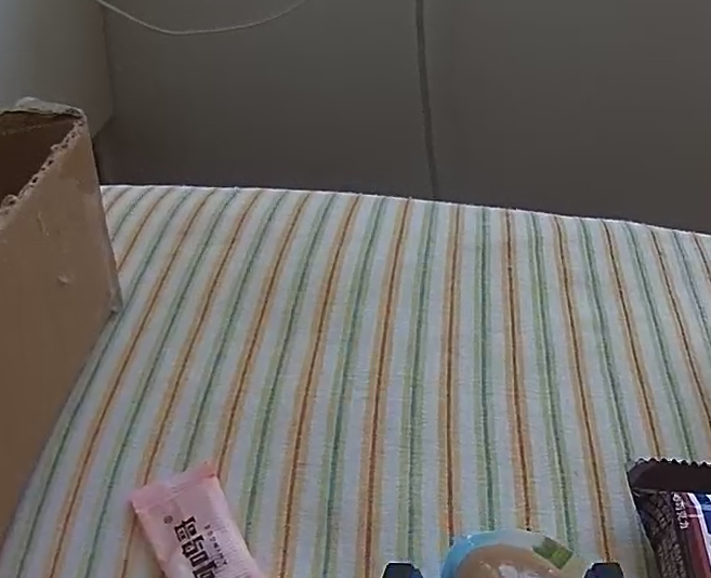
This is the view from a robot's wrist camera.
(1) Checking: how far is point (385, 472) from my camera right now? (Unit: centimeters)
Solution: about 15.7 cm
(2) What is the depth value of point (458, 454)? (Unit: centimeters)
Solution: about 16.1 cm
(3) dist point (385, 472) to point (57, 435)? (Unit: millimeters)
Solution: about 90 mm
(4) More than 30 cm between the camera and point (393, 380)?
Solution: no
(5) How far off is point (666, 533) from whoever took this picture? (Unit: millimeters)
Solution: about 129 mm
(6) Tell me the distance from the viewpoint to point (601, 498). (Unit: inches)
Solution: about 5.9 in
